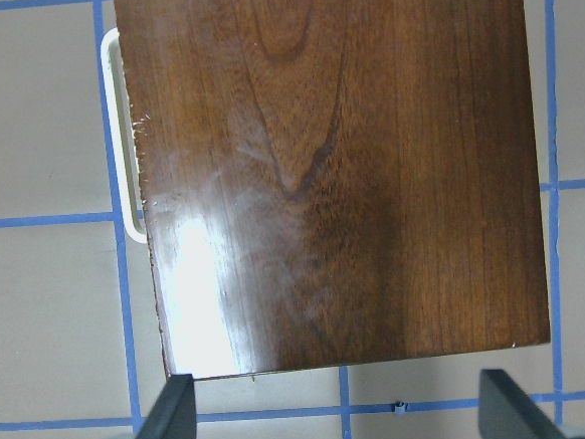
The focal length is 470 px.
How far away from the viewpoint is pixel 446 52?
29.3 cm

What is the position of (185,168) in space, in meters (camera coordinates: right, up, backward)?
(-0.070, 0.034, -0.305)

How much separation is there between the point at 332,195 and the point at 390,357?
11.5 cm

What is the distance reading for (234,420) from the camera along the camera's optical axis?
0.539 metres

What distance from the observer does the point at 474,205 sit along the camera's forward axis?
30.1 centimetres

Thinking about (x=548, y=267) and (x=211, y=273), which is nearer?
(x=211, y=273)

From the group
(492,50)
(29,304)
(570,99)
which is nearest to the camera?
(492,50)

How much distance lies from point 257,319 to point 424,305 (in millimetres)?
111

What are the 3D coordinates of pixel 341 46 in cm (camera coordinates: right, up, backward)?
(3.1, 11.0, -29.5)

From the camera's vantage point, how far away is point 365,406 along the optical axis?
1.745 ft

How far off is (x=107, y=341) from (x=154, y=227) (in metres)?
0.292

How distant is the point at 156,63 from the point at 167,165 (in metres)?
0.065

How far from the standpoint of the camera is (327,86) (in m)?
0.298

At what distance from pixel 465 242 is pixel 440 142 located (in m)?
0.067

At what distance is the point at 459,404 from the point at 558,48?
40.5 centimetres

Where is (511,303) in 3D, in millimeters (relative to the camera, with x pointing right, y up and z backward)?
(144, -56, -306)

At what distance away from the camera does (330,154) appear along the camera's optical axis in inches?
11.86

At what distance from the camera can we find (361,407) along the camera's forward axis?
1.746 ft

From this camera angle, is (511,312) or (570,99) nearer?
(511,312)

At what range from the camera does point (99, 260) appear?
53.0cm

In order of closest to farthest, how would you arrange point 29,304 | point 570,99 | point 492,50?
point 492,50 < point 570,99 < point 29,304

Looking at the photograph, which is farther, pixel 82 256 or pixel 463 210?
pixel 82 256

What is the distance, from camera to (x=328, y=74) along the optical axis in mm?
297
